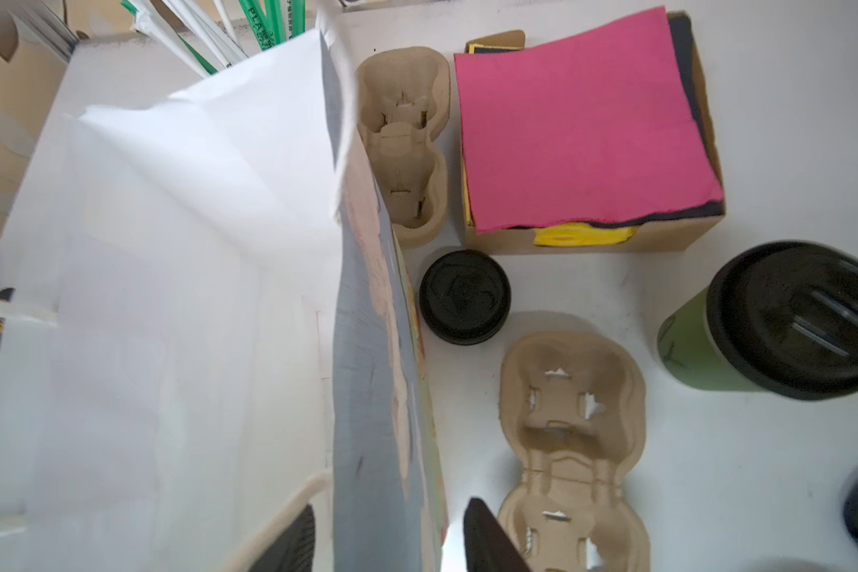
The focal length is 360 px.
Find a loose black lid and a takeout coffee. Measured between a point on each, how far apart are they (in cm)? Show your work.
Loose black lid: at (466, 295), depth ≈ 34.0 cm
Takeout coffee: at (775, 329), depth ≈ 20.5 cm
Difference across the image ≈ 14.9 cm
Depth difference = 34.0 - 20.5 = 13.5 cm
Total distance = √(difference across the image² + depth difference²) = √(14.9² + 13.5²) = 20.1 cm
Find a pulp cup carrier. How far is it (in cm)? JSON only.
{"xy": [576, 435], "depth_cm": 31.3}
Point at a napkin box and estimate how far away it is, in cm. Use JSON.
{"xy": [661, 235], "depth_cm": 31.8}
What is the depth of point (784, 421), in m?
0.292
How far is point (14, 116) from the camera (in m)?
0.593
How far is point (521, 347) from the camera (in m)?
0.303
